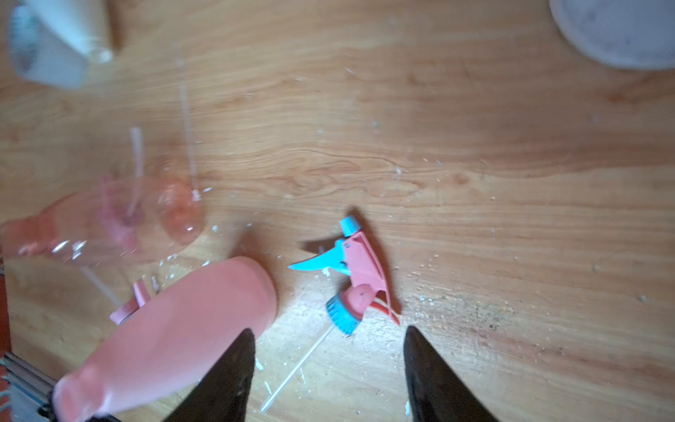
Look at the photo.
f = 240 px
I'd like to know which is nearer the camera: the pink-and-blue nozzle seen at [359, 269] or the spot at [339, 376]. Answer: the pink-and-blue nozzle seen at [359, 269]
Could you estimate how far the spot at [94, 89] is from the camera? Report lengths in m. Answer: 0.347 meters
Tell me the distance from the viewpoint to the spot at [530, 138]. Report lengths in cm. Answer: 16.7 centimeters
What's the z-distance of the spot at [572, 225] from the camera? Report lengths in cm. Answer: 16.2 centimeters
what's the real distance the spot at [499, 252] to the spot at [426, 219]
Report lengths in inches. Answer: 2.2 inches
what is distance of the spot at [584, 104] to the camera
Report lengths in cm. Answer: 15.5 centimeters
